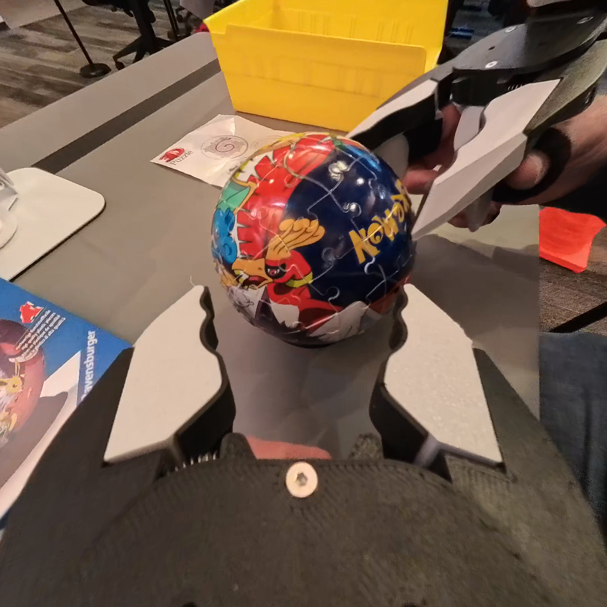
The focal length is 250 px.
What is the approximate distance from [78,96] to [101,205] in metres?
0.340

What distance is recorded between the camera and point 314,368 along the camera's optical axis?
0.658ft

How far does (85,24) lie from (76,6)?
0.808 m

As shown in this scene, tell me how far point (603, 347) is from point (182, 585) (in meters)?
0.375

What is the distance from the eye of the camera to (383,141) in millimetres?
190

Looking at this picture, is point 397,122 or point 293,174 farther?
point 397,122

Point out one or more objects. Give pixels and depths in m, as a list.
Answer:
- grey table [137,256]: 0.262 m
- printed instruction sheet [213,151]: 0.356 m
- yellow bin [325,62]: 0.311 m

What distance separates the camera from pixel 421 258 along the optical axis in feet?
0.839

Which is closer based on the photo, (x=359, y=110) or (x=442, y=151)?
(x=442, y=151)

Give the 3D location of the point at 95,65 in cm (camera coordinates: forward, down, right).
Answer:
(225.6, -210.4, -183.8)

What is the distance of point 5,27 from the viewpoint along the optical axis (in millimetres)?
2895

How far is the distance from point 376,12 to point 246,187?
499 mm

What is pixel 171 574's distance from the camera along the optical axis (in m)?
0.038

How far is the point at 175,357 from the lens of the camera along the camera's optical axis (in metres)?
0.081

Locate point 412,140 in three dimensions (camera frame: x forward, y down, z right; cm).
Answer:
(19.4, -12.4, 8.3)

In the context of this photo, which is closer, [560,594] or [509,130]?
[560,594]

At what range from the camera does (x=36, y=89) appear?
2118 mm

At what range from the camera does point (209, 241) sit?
271 millimetres
